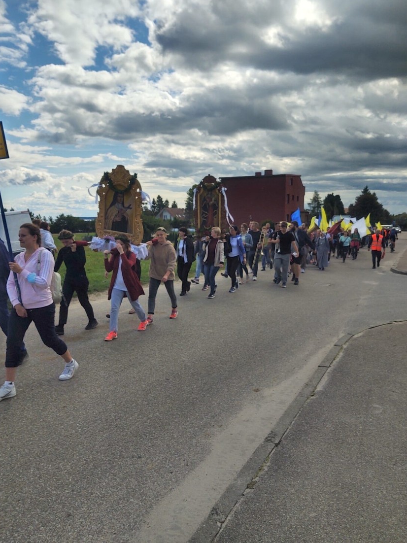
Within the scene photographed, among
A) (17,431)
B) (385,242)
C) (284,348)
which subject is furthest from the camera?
(385,242)

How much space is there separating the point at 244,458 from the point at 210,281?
7855 mm

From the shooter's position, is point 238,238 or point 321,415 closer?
point 321,415

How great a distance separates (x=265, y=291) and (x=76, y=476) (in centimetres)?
957

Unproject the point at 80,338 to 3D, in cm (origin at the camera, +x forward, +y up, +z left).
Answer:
(740, -108, 199)

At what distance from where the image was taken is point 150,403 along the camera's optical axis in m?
4.89

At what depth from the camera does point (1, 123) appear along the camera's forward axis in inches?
214

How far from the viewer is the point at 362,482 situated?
11.3 ft

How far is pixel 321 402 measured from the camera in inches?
195

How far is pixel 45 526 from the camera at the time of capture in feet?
9.57

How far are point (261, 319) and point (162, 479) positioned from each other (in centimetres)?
592

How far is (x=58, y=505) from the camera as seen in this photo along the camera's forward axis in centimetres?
312

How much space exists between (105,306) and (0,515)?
23.8 feet

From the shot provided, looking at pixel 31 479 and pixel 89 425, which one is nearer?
pixel 31 479

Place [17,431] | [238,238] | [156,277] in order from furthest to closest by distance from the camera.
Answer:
[238,238] → [156,277] → [17,431]

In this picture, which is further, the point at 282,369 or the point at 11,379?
the point at 282,369

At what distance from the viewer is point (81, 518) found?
2999mm

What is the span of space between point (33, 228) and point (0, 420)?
6.45ft

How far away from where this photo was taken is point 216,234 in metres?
11.6

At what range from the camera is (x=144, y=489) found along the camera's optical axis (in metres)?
3.34

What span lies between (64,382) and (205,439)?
6.90 ft

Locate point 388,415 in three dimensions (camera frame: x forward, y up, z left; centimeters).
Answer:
(462, -146, -187)

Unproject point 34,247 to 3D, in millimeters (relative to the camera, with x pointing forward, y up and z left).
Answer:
(4982, 260, 1838)
